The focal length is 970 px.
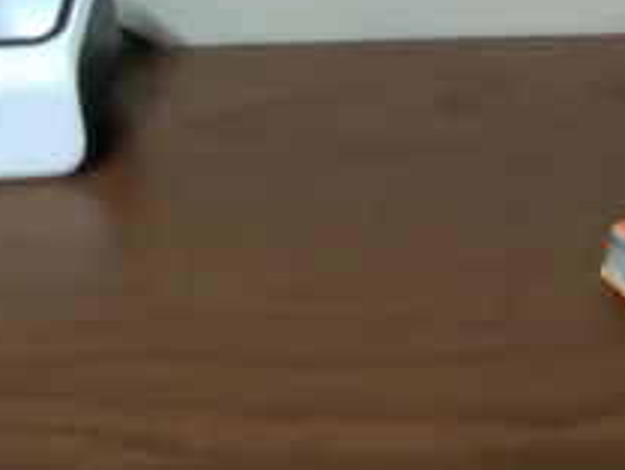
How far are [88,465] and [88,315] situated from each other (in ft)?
0.276

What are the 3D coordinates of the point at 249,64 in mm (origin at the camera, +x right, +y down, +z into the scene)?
(-36, -105, 602)

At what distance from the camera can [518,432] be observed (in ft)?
1.069

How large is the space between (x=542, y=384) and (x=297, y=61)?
31.6 cm

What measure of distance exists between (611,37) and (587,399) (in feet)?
1.073

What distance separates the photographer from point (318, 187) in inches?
18.66

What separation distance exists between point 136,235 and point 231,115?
117 millimetres

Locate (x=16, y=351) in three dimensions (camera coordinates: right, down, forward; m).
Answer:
(-0.111, 0.044, 0.395)

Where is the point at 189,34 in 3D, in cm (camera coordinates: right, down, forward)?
(-7.6, -12.8, 63.0)

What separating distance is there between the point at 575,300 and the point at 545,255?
0.107ft

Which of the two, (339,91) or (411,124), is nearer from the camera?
(411,124)

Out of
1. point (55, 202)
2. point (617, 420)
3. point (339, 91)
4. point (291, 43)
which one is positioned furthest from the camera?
point (291, 43)

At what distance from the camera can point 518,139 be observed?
494 millimetres

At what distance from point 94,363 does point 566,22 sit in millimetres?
367

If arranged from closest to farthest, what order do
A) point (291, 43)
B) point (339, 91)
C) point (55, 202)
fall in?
point (55, 202)
point (339, 91)
point (291, 43)

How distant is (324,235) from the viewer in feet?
1.438

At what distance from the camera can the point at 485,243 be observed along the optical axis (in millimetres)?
418

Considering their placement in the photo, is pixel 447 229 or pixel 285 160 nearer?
pixel 447 229

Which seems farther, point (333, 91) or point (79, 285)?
point (333, 91)

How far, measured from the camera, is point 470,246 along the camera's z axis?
1.375 ft

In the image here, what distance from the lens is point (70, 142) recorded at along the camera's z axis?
490 mm

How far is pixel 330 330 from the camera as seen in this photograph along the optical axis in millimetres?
384

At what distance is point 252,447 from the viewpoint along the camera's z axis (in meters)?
0.337
